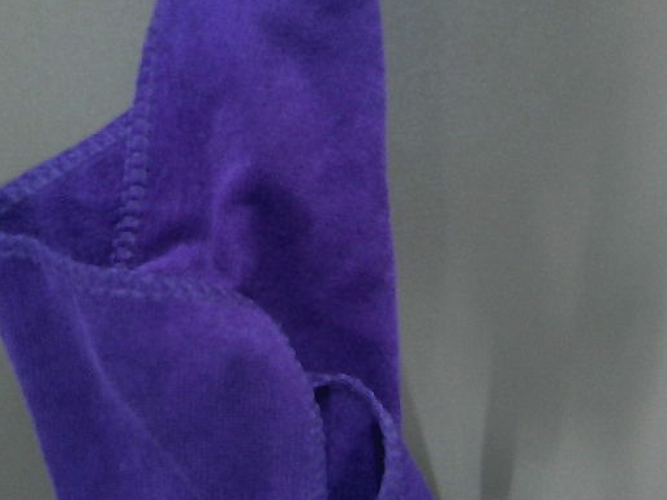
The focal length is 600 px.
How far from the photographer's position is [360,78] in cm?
14.5

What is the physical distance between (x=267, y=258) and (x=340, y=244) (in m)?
0.018

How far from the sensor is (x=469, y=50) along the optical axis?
0.515ft

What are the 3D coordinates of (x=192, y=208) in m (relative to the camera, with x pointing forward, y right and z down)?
(0.148, -0.035, -0.010)

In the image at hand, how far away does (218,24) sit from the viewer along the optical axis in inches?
5.55

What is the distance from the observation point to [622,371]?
0.168 meters

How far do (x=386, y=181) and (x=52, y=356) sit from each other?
92mm

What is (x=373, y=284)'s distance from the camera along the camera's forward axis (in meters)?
0.150

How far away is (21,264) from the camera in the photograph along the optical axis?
137 millimetres

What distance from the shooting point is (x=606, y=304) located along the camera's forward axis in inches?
6.52

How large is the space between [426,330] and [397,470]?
0.123 ft

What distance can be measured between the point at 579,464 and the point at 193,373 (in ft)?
0.364

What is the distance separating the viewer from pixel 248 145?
0.462 ft

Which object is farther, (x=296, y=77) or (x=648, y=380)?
(x=648, y=380)

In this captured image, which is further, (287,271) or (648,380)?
(648,380)

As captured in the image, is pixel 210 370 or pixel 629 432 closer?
pixel 210 370

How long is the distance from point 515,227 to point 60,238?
117mm

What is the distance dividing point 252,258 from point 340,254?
0.022m

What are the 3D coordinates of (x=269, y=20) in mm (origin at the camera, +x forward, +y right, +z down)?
(140, -15, -53)

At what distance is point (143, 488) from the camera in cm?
15.1

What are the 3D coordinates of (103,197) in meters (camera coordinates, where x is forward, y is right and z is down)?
(0.150, -0.057, -0.013)
